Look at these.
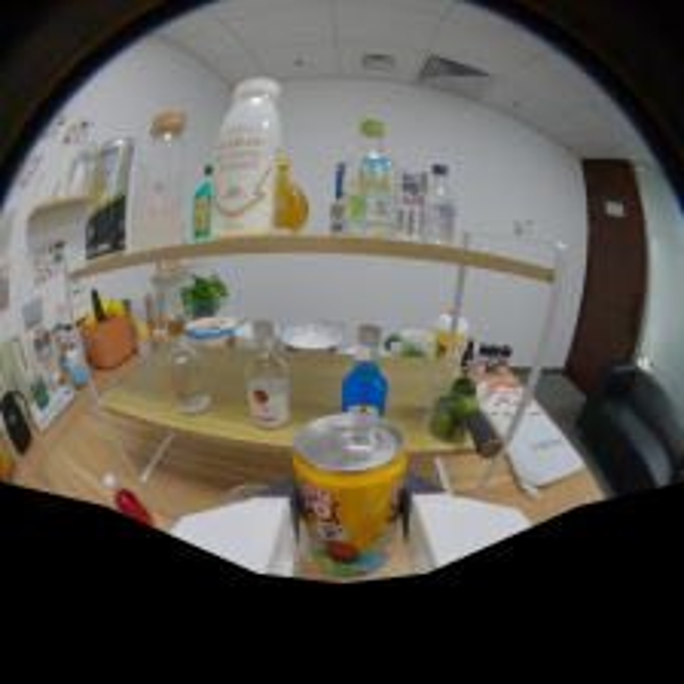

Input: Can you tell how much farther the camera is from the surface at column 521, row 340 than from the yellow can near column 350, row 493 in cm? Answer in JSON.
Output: {"answer_cm": 199.9}
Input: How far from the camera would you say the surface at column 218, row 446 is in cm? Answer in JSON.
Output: {"answer_cm": 39.8}
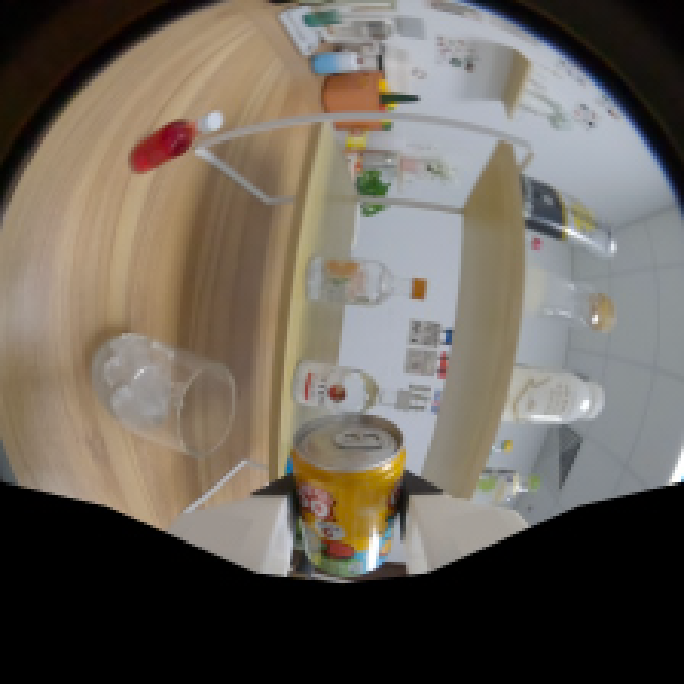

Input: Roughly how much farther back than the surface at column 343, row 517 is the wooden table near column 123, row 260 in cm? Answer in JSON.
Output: {"answer_cm": 8.1}
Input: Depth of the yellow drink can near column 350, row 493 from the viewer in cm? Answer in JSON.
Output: {"answer_cm": 8.6}
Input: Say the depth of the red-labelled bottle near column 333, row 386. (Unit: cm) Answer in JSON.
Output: {"answer_cm": 20.9}
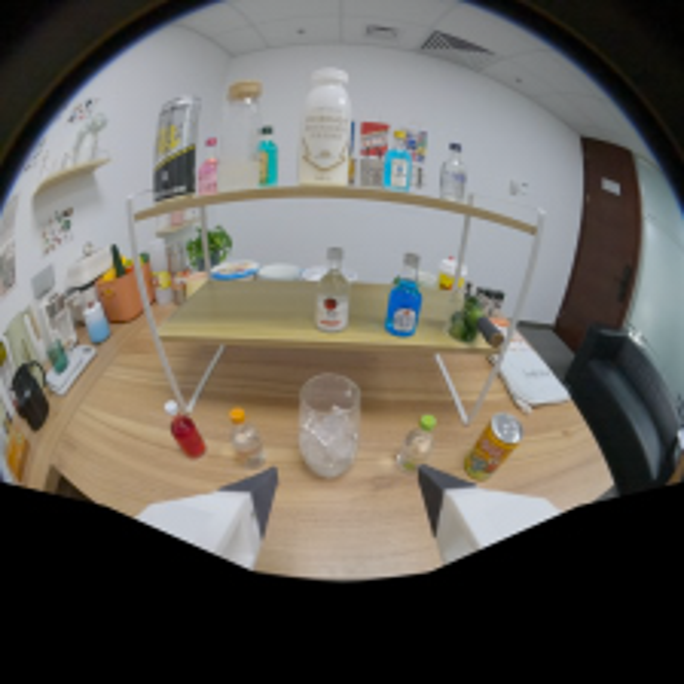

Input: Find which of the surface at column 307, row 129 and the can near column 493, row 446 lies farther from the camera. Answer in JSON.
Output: {"answer": "can near column 493, row 446"}
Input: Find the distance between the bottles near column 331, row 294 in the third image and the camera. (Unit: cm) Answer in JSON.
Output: {"answer_cm": 29.3}
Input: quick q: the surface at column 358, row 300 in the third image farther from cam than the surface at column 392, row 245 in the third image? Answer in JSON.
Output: {"answer": false}
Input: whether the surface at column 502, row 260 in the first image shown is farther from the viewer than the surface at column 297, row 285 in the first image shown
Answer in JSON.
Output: {"answer": false}
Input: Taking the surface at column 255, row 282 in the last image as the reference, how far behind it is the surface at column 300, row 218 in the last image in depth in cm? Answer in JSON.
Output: {"answer_cm": 140.1}
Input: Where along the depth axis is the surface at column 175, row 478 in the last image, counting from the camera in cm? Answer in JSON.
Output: {"answer_cm": 28.5}
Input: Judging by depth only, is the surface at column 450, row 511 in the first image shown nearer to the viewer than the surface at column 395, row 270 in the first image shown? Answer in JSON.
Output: {"answer": true}
